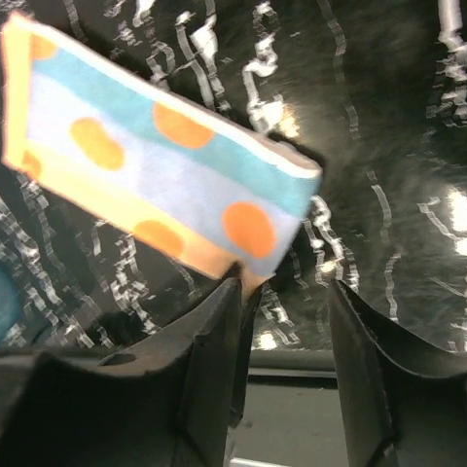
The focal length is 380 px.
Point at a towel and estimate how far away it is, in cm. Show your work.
Position in the image: (202, 189)
Edge pixels: (4, 89), (295, 235)
Span in pixels = sqrt((295 - 4)**2 + (235 - 89)**2) = 326 px
Real span ~ 25.2 cm
Depth = focal length * real span / span in pixels = 380 * 25.2 / 326 = 29.4 cm
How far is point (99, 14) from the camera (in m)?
0.262
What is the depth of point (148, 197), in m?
0.299
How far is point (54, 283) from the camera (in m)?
0.425
